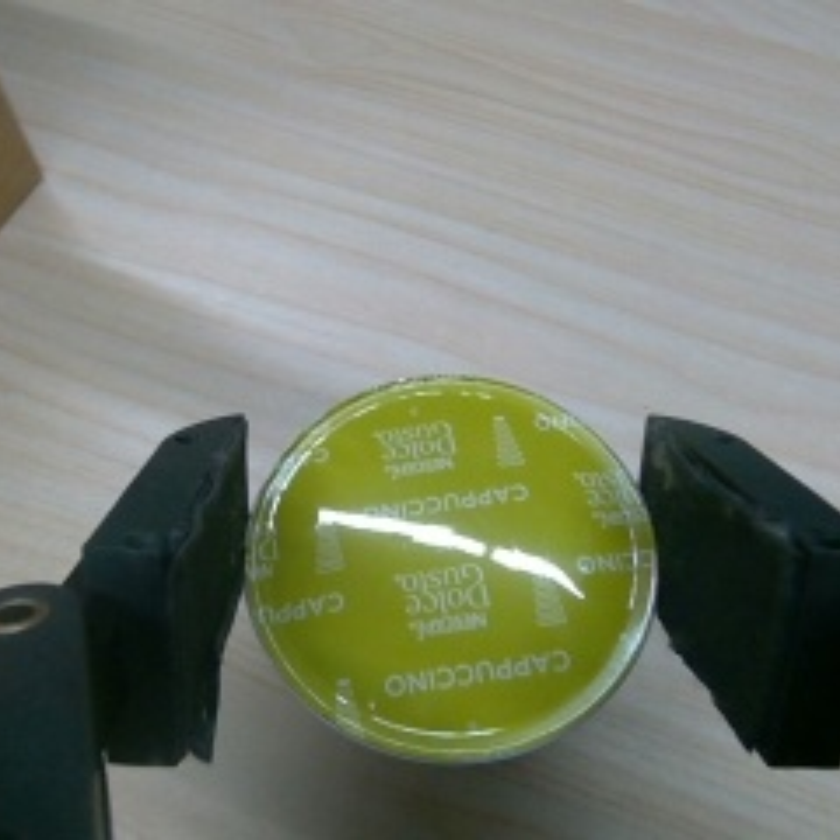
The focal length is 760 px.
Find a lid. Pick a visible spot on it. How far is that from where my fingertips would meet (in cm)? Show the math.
Where the fingertips would meet: at (436, 463), depth ≈ 11.2 cm
Lid: at (453, 568), depth ≈ 8.2 cm
Forward = object depth - fingertip depth = 8.2 - 11.2 = -3.0 cm
Right of the fingertips ≈ -0.1 cm
Down from the fingertips ≈ 1.0 cm
Distance = √(forward² + right² + down²) = √((-3.0)² + (-0.1)² + 1.0²) = 3.2 cm
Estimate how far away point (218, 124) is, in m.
0.196
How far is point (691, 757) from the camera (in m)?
0.128
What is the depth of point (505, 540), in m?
0.083
